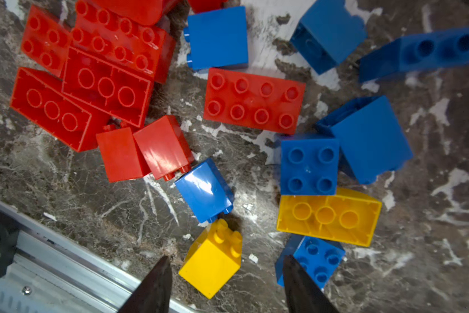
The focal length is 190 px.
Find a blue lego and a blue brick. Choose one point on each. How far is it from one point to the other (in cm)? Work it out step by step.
Blue lego: at (445, 48), depth ≈ 9.2 cm
Blue brick: at (328, 34), depth ≈ 10.3 cm
Gap in the image plane ≈ 5.2 cm
Depth gap = 10.3 − 9.2 = 1.1 cm
Total distance = √(gap in the image plane² + depth gap²) = √(5.2² + 1.1²) = 5.3 cm
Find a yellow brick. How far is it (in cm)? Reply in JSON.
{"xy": [340, 218], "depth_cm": 13.6}
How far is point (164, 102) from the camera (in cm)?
15.3
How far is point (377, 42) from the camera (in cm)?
12.7
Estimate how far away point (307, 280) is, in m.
0.076
